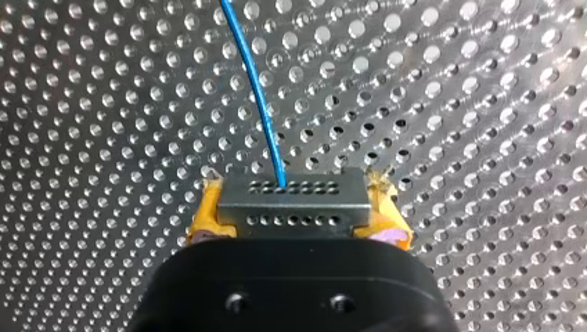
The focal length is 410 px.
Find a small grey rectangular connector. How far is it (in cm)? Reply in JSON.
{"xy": [314, 209], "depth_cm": 11.6}
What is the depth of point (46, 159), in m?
0.34
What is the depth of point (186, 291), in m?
0.08
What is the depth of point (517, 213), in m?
0.27
